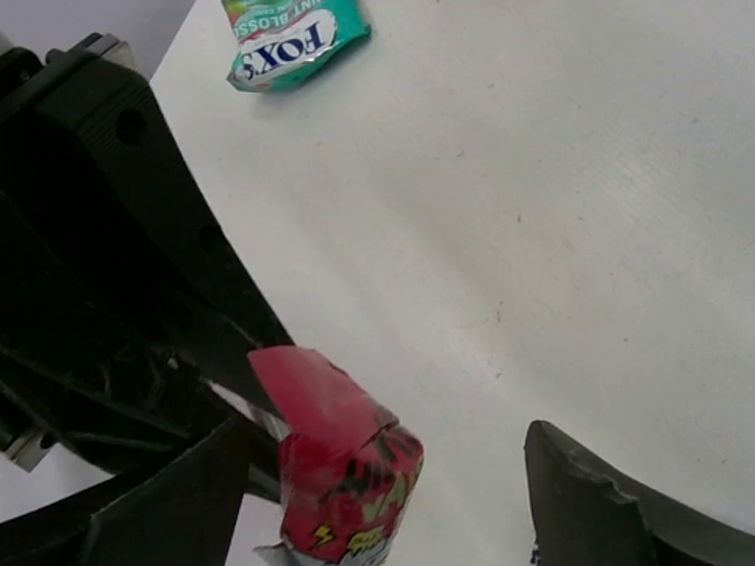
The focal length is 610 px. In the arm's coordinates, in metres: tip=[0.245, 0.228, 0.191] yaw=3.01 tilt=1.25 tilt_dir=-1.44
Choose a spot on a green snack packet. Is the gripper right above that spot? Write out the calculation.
Green snack packet: pixel (289, 22)
Going straight down, the gripper lands at: (630, 482)
Offset right in the picture ≈ -0.212 m
Offset up in the picture ≈ 0.353 m
Picture right, in the arm's axes = (cos(yaw), sin(yaw)) = (cos(3.01), sin(3.01)) = (-0.991, 0.131)
Picture up, in the arm's axes = (-sin(yaw), cos(yaw)) = (-0.131, -0.991)
Move = offset right × picture right + offset up × picture up = -0.212 × (-0.991, 0.131) + 0.353 × (-0.131, -0.991) = (0.164, -0.378) m
Goal = tip + move = (0.245, 0.228) + (0.164, -0.378) = (0.409, -0.150) m
Distance to move = √(0.164² + (-0.378)²) = 0.412 m
Lined up (within 0.02 m)? 0.412 ≥ 0.02, so no
